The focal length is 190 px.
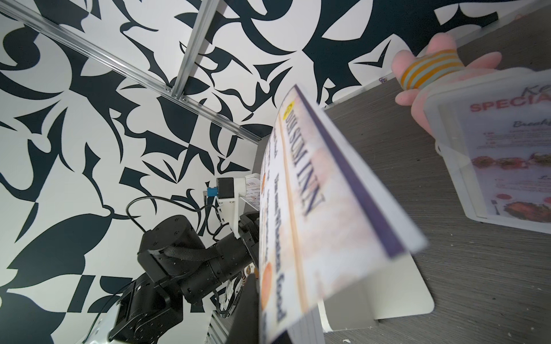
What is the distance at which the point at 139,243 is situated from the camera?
666 mm

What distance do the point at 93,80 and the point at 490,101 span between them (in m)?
0.929

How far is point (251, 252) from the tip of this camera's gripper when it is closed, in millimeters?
200

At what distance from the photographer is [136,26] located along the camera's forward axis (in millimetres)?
531

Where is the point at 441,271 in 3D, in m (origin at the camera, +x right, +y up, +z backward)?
(0.260, -0.134, -0.284)

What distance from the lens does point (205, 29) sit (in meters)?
0.461

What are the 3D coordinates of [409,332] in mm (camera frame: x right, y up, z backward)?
(218, -224, -291)

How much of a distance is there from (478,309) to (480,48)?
1.280ft

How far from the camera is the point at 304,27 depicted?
1.456ft

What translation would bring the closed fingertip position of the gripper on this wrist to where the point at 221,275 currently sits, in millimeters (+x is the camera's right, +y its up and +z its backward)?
(-65, -91, -191)

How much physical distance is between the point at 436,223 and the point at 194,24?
0.613m

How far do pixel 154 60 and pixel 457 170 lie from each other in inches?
31.34

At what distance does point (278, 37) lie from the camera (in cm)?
47.8

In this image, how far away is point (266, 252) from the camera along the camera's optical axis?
7.9cm

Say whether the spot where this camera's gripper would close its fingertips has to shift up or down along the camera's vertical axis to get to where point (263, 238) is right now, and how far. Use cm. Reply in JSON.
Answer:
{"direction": "up", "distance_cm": 2.3}

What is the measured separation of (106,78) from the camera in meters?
0.664

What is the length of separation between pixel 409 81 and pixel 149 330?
56.1cm

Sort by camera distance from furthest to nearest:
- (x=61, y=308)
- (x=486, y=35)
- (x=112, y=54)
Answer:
(x=112, y=54)
(x=61, y=308)
(x=486, y=35)

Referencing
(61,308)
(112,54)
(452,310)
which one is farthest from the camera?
(112,54)

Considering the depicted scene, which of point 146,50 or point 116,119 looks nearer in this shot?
point 146,50

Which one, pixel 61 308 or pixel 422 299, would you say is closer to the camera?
pixel 422 299

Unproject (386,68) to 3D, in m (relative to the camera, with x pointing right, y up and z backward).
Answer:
(0.300, 0.242, -0.476)

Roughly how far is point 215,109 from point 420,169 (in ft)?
2.392

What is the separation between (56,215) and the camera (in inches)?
22.04

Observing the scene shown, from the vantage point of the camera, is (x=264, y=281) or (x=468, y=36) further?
(x=468, y=36)

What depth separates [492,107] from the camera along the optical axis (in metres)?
0.156

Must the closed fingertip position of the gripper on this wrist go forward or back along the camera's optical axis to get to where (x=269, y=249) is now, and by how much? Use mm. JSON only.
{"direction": "back", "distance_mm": 17}
